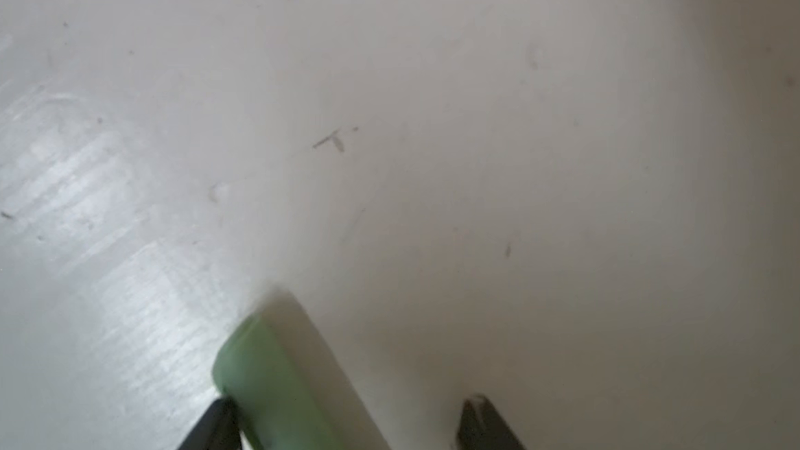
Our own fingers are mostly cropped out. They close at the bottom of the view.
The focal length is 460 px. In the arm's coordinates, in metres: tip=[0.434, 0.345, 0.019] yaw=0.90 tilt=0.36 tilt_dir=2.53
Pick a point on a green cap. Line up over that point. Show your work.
Green cap: at (301, 426)
Spot straight below the gripper: (344, 408)
Error right in the picture ≈ -0.009 m
Error up in the picture ≈ -0.001 m
Picture right, in the arm's axes = (cos(yaw), sin(yaw)) = (cos(0.90), sin(0.90)) = (0.622, 0.783)
Picture up, in the arm's axes = (-sin(yaw), cos(yaw)) = (-0.783, 0.622)
Move = error right × picture right + error up × picture up = -0.009 × (0.622, 0.783) + (-0.001) × (-0.783, 0.622) = (-0.005, -0.008) m
Goal = tip + move = (0.434, 0.345) + (-0.005, -0.008) = (0.429, 0.337) m
Distance to move = √((-0.005)² + (-0.008)²) = 0.009 m
Lined up to begin with (within 0.02 m)? 0.009 < 0.02, so yes
